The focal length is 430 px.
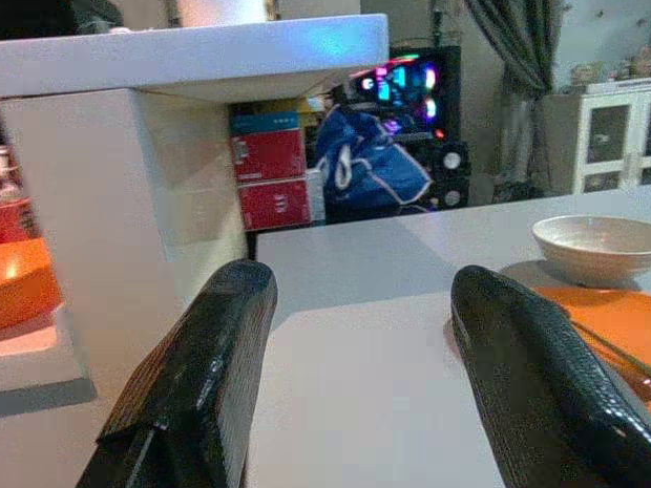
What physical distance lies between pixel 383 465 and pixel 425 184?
32.73 inches

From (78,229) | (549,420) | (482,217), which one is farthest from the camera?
(482,217)

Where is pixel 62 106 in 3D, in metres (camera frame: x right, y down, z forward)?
(-0.188, -0.098, 0.305)

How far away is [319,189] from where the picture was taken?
0.97m

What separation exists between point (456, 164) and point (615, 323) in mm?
854

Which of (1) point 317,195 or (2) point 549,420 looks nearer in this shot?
(2) point 549,420

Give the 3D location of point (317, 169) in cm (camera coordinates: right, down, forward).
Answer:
(-1.7, -16.9, 97.2)

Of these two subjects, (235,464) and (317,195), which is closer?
(235,464)

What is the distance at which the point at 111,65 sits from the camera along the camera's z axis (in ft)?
0.99

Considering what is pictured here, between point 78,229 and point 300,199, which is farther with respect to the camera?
point 300,199

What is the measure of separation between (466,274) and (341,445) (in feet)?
0.93

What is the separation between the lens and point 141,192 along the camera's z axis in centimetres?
33.0

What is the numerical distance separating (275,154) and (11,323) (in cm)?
61.2

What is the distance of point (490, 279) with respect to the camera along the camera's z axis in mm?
89

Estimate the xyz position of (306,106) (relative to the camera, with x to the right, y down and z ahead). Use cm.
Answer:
(-4.7, -33.8, 104.9)

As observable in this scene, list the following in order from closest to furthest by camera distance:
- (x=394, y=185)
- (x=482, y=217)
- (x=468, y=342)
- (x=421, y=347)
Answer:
(x=468, y=342), (x=421, y=347), (x=482, y=217), (x=394, y=185)

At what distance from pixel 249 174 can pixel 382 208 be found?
0.33 m

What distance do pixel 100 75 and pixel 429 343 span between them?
1.268ft

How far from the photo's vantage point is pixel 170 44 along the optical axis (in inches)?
12.08

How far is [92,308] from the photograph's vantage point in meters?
0.35

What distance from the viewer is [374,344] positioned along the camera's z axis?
0.47 m

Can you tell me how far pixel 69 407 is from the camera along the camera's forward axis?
0.38 meters

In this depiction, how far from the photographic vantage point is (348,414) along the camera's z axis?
36.8 centimetres
